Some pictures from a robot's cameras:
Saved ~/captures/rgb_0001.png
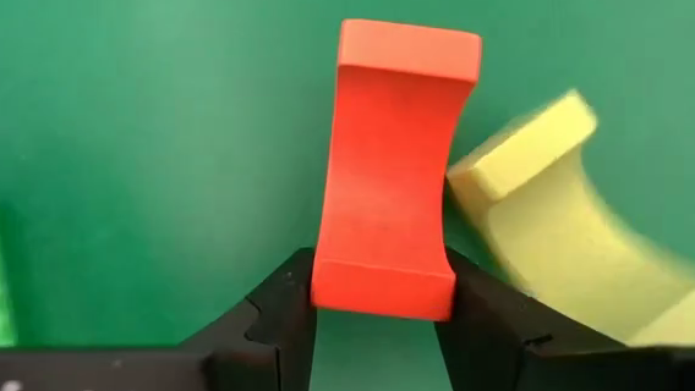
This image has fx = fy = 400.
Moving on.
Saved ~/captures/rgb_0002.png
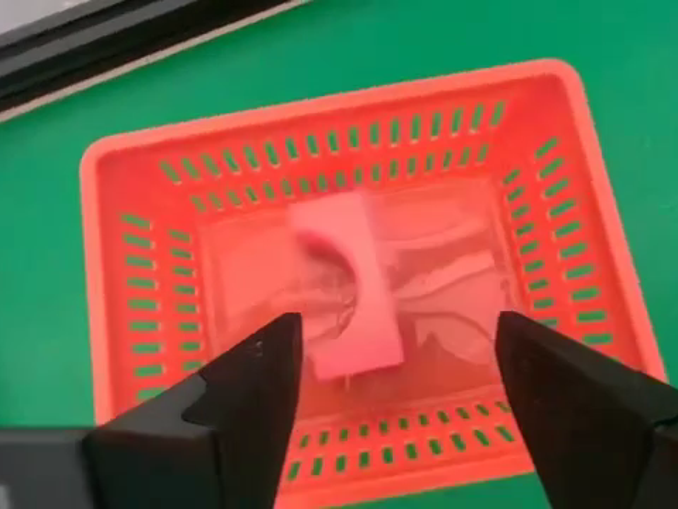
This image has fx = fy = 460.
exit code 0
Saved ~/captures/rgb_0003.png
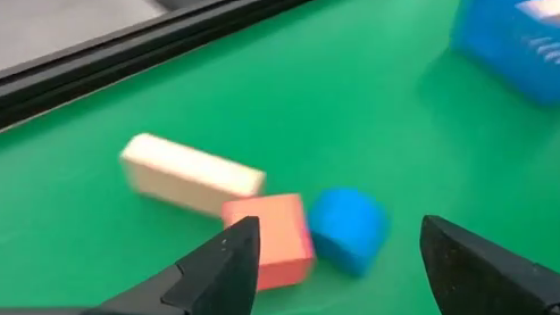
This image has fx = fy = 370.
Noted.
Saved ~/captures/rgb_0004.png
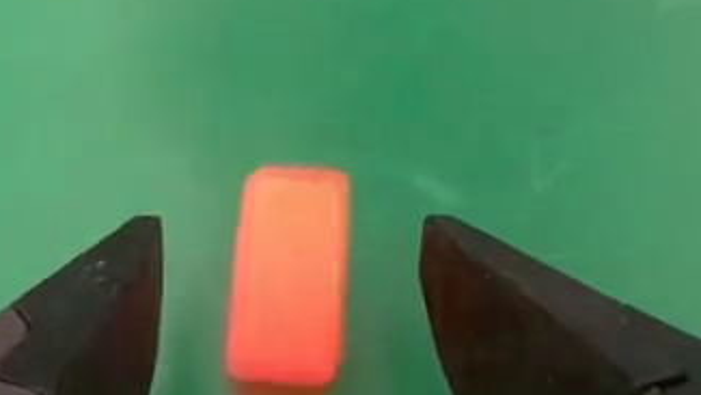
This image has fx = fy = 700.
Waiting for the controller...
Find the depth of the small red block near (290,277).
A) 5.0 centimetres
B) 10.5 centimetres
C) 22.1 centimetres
B)
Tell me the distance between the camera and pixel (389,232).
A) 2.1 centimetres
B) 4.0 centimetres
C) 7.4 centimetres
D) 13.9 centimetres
D)
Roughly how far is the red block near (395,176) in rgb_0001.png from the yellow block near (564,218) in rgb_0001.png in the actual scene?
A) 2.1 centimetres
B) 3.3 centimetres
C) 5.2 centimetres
C)
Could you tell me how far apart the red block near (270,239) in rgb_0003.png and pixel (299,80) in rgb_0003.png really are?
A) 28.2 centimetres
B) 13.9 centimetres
B)
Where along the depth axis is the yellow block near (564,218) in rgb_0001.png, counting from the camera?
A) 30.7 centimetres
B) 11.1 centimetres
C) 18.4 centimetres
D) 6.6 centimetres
B)
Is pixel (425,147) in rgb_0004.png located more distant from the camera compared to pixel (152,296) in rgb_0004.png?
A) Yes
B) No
A)
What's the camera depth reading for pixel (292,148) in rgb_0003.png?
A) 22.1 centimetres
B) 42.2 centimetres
A)
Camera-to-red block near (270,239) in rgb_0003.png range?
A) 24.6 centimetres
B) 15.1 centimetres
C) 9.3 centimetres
B)
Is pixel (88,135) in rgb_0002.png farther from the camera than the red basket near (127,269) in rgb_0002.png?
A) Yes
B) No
A)
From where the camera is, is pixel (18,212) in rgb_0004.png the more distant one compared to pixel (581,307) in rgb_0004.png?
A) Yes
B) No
A)
